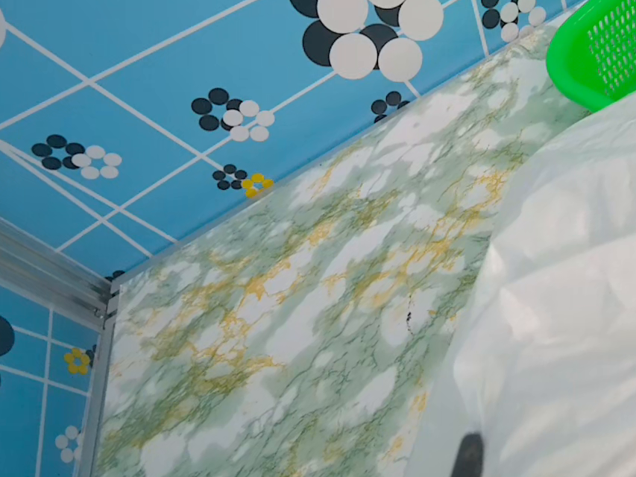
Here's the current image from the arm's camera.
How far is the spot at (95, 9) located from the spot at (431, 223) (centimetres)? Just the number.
36.8
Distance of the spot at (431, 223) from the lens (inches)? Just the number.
19.2
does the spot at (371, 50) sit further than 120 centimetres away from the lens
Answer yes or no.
No.
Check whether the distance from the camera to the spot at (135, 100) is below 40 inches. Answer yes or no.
Yes.
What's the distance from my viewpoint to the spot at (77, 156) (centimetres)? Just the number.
64.5
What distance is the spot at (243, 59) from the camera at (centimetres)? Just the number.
58.7
